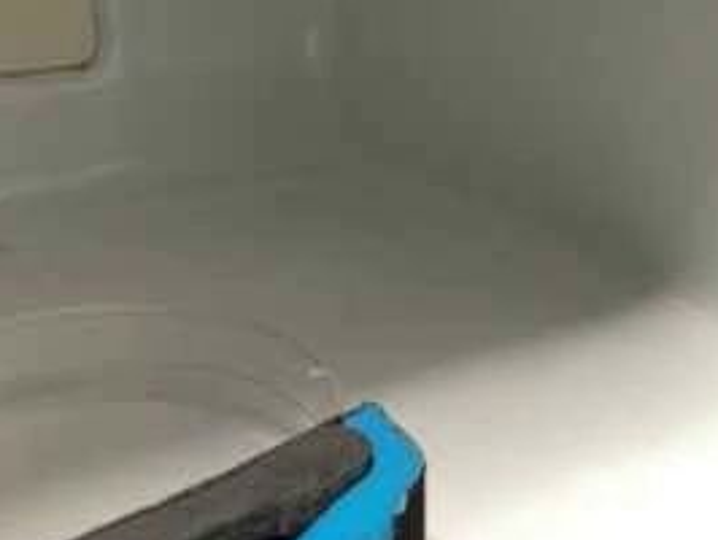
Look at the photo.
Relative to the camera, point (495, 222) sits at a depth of 30.0 centimeters.
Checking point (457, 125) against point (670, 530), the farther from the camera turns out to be point (457, 125).
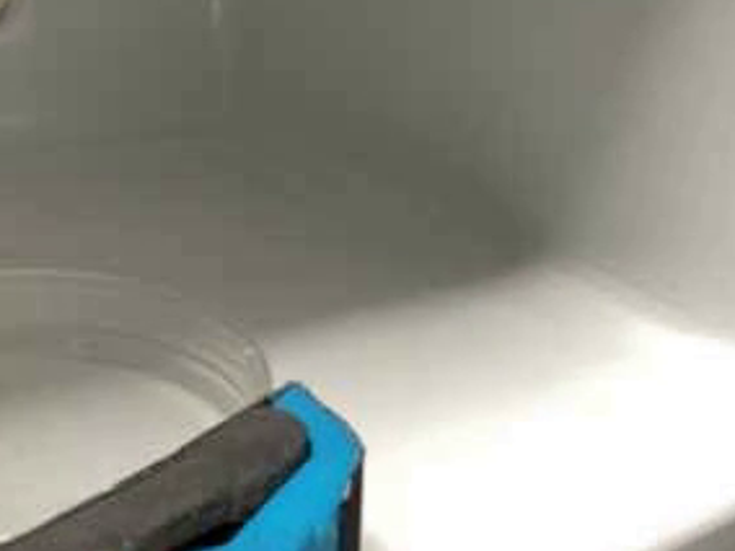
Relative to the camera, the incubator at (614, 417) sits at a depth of 21.3 centimeters.
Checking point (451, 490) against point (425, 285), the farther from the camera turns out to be point (425, 285).
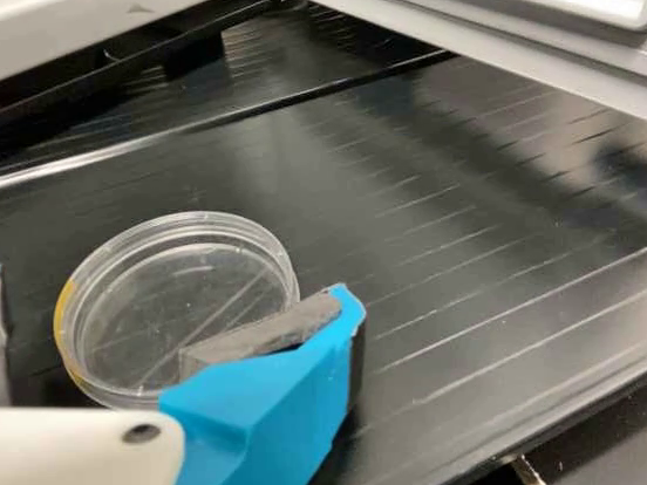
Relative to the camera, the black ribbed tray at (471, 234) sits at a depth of 23.4 centimeters.
